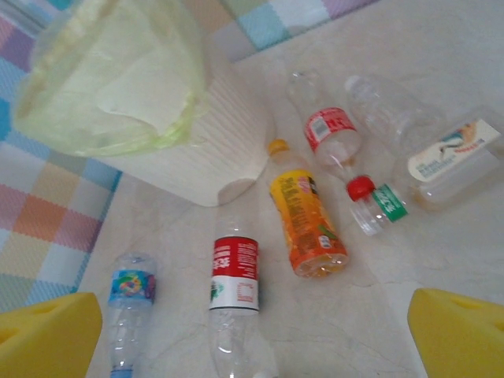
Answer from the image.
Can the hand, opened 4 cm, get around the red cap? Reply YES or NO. YES.
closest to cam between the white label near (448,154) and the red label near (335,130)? white label
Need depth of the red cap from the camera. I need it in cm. 34.7
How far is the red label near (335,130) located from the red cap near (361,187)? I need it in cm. 8.1
